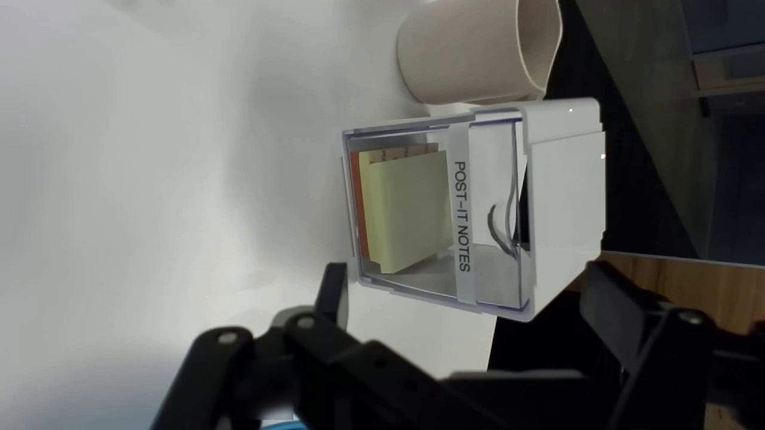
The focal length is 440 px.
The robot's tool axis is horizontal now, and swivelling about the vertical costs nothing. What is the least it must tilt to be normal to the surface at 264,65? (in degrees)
about 90°
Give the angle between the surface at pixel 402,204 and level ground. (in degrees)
about 3°
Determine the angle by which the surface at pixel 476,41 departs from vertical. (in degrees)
about 3°
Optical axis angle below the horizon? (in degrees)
about 41°
